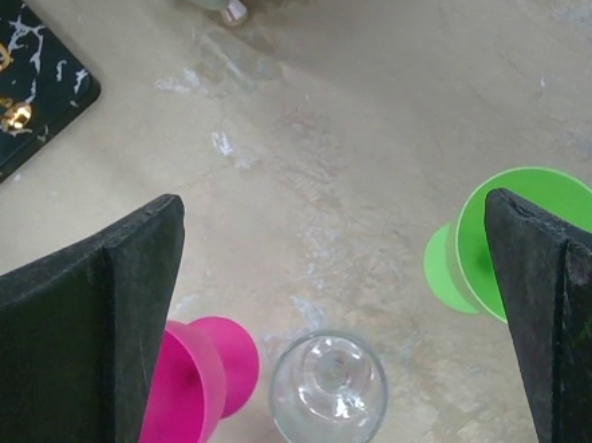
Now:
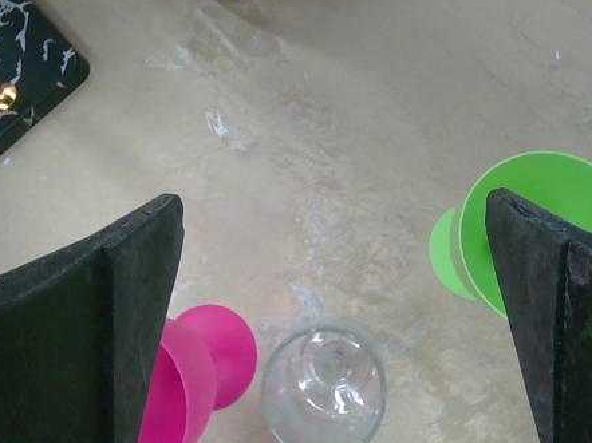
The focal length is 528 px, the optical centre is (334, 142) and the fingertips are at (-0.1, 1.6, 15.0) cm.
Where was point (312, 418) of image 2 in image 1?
[315, 423]
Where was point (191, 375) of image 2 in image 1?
[208, 378]
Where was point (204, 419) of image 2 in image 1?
[214, 424]
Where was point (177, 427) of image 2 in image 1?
[191, 428]
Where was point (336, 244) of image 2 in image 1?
[336, 258]
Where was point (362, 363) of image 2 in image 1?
[360, 371]
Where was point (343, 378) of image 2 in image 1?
[343, 386]
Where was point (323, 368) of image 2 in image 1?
[324, 377]
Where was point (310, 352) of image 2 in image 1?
[310, 363]
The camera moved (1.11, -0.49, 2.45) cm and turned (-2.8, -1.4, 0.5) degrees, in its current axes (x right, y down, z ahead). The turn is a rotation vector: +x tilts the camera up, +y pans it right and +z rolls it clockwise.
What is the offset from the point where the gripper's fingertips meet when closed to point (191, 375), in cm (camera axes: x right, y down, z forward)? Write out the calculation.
In image 1: (208, 378)
Lens distortion: small
Corrected for the turn = (208, 378) rotated by (2.8, 1.4, -0.5) degrees = (226, 348)
Parallax in x = 226 − 191 = 35 px
Pixels from centre = 226 − 334 = -108 px
Depth = (focal length × move right − pixels from centre × move ahead) / parallax = (528 × 1.11 − (-108) × 2.45) / 35 = (586.08 − (-264.6)) / 35 = 850.68 / 35 = 24.3 cm
Right of the camera ≈ -6.6 cm
Down from the camera ≈ 10.9 cm
Offset = (right, down, depth) − fingertips = (-6.6, 10.9, 24.3) − (-0.1, 1.6, 15.0) = (-6.5, 9.3, 9.3) cm
Would the fingertips close on that exact spot? no
